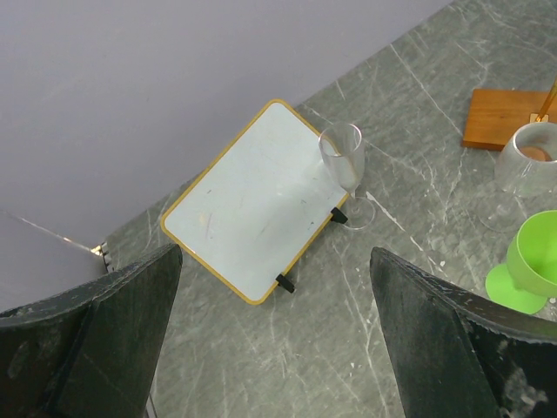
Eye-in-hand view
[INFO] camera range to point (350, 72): 29.9 inches.
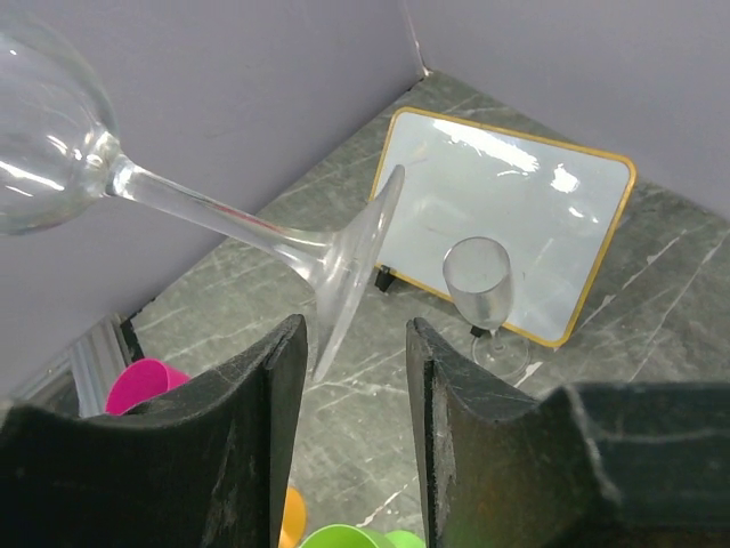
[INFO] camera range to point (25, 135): 4.7 inches.
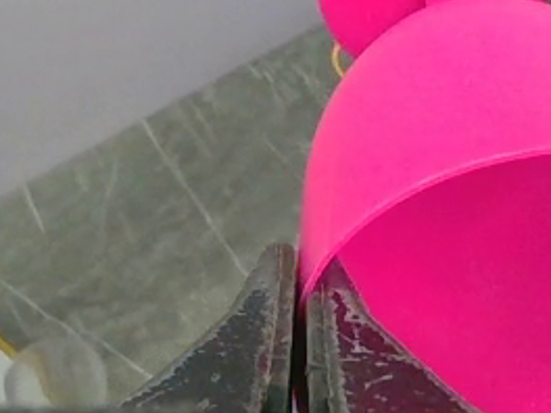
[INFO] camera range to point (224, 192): 33.2 inches.
